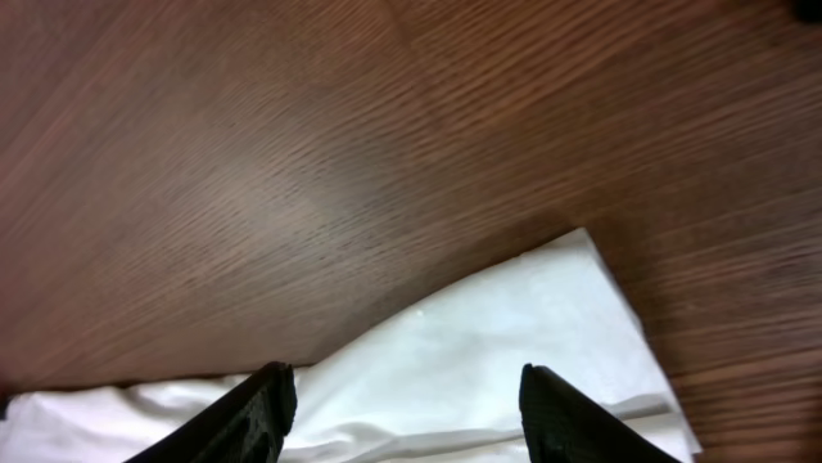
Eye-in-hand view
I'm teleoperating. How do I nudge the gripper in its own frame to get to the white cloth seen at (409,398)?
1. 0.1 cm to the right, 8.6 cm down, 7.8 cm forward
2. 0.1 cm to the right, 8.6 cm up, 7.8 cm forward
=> 1
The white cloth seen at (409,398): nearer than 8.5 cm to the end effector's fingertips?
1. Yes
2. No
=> 2
